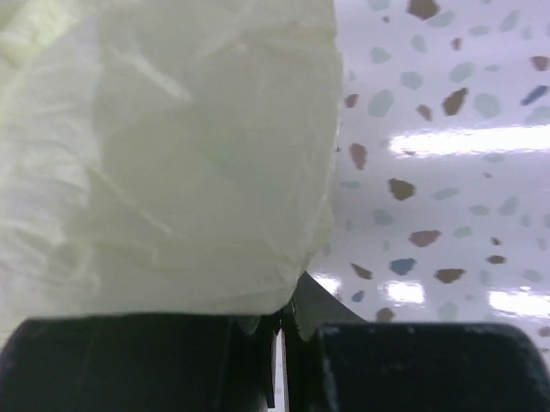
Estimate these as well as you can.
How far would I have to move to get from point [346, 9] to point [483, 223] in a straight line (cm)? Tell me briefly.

My estimate is 18.5 centimetres.

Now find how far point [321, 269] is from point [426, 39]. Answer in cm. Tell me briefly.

I'd say 18.6 centimetres.

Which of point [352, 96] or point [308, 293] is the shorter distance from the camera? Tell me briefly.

That would be point [308, 293].

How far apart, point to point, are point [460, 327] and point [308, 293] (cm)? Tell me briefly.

Around 6.5 centimetres.

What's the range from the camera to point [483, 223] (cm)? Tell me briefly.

Point [483, 223] sits about 23.8 centimetres away.

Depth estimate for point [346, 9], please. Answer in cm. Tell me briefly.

The camera is 26.9 centimetres from point [346, 9].

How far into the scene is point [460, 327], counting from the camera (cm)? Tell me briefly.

Maybe 3.3 centimetres.

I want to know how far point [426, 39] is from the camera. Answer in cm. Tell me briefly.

Maybe 24.7 centimetres.

